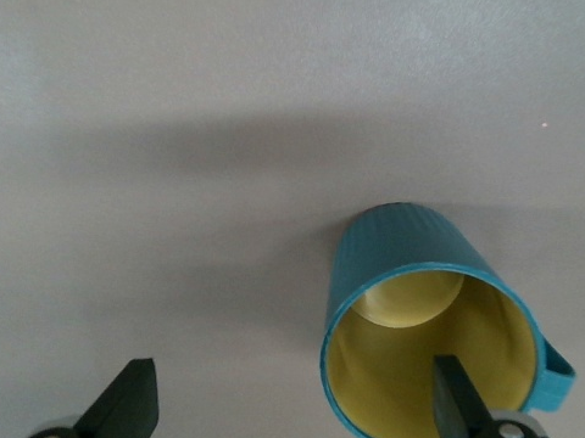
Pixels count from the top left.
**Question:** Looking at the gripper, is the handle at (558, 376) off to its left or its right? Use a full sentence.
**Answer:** The handle at (558, 376) lies to the gripper's right.

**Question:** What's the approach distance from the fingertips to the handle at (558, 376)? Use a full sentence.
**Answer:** Projected onto the approach axis, the distance from the fingertips to the handle at (558, 376) comes to 18 mm.

